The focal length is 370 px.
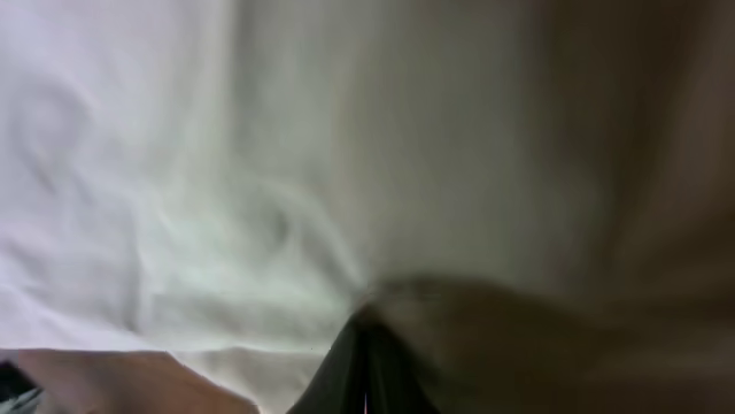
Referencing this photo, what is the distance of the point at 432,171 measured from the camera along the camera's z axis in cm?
7.4

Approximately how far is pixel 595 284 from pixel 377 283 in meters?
0.045

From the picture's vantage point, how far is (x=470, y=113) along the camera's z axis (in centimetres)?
6.7

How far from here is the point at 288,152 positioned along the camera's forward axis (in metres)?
0.088

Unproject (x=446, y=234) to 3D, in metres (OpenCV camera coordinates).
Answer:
(0.017, 0.006, 0.078)

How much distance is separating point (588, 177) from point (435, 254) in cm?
3.3

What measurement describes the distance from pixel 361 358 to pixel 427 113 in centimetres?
5.0

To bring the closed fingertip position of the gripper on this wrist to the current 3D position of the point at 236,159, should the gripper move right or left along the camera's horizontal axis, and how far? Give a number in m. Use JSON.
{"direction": "left", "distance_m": 0.033}

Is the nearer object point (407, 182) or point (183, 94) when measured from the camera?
point (407, 182)

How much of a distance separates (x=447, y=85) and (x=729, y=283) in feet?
0.187

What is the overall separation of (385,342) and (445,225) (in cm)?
2.8

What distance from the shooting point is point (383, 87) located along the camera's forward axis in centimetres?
7.2

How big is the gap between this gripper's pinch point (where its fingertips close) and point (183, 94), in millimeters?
80

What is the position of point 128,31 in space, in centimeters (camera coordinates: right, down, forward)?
(-6.3, -4.7, 9.9)

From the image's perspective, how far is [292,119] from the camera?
0.085m

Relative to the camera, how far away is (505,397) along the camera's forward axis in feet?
0.290

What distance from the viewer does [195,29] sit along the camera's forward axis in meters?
0.090

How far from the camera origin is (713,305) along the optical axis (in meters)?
0.063

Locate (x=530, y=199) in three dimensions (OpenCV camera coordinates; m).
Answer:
(0.031, -0.001, 0.069)

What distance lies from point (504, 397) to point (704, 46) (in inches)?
3.10

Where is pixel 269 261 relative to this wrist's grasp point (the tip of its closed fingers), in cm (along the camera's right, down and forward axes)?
(-2.6, -2.0, 0.6)

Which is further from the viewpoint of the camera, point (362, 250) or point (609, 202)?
point (362, 250)

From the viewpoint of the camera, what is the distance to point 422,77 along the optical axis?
6.8cm

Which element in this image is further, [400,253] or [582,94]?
[400,253]
